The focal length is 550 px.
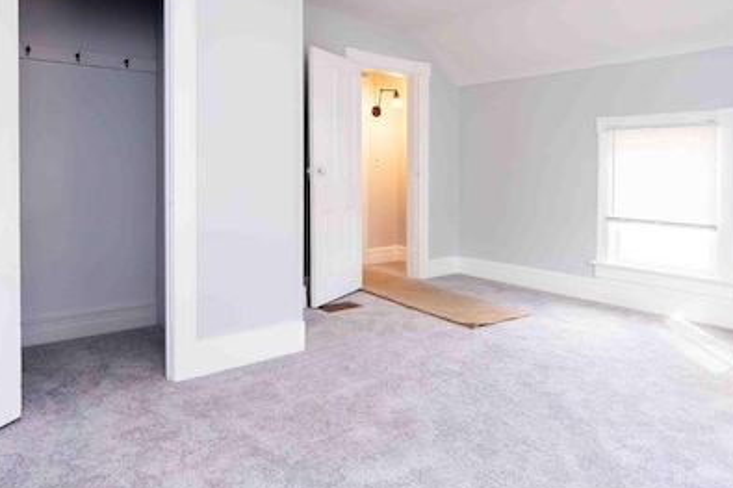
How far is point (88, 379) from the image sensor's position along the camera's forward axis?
2.86 m

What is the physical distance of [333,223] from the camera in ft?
15.1

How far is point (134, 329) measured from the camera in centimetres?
379

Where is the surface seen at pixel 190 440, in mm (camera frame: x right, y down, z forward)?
(-702, 781, 2223)

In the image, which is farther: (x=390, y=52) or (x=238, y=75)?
(x=390, y=52)

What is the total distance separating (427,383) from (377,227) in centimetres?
403

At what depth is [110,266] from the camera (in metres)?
3.70

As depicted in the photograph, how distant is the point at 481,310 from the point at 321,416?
2096mm

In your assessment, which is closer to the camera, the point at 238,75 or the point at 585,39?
the point at 238,75

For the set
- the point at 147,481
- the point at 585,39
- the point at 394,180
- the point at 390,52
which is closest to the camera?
the point at 147,481

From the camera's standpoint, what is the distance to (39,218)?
341 centimetres

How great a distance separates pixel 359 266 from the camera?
5.00 m

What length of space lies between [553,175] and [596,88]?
0.81m

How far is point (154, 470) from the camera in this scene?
2001 mm

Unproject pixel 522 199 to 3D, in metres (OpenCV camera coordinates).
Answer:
(1.48, -0.43, 5.17)

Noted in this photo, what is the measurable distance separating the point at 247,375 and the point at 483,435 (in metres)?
1.28

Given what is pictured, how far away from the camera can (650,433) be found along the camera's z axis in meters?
2.28

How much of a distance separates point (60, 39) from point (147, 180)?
999 mm

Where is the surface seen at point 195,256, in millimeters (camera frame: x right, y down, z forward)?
(-873, 63, 2825)

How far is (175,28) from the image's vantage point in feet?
8.81

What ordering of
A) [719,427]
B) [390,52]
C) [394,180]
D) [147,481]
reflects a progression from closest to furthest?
[147,481] < [719,427] < [390,52] < [394,180]

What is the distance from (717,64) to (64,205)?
14.7 ft

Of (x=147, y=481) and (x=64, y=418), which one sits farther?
(x=64, y=418)
